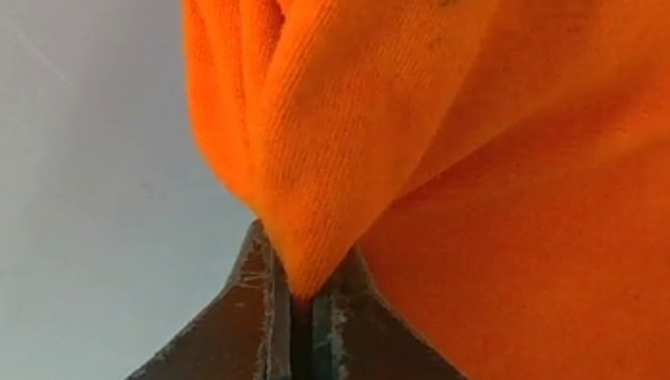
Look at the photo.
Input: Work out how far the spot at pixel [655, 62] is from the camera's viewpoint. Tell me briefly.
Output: The spot at pixel [655, 62] sits 6.6 inches from the camera.
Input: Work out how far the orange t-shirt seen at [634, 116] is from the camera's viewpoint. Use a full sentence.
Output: The orange t-shirt seen at [634, 116] sits 6.8 inches from the camera.
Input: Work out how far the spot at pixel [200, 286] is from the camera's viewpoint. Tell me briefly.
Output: The spot at pixel [200, 286] sits 15.4 inches from the camera.
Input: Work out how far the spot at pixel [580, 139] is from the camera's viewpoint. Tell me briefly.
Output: The spot at pixel [580, 139] sits 6.7 inches from the camera.
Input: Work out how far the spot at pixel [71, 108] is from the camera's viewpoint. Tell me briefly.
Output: The spot at pixel [71, 108] sits 11.8 inches from the camera.
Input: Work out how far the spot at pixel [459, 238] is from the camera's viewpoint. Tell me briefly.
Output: The spot at pixel [459, 238] sits 6.8 inches from the camera.
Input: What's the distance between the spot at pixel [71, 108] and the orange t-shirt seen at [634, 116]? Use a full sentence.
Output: Measured in 3D, the distance from the spot at pixel [71, 108] to the orange t-shirt seen at [634, 116] is 8.0 inches.
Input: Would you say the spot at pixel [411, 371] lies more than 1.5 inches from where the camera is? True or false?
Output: True
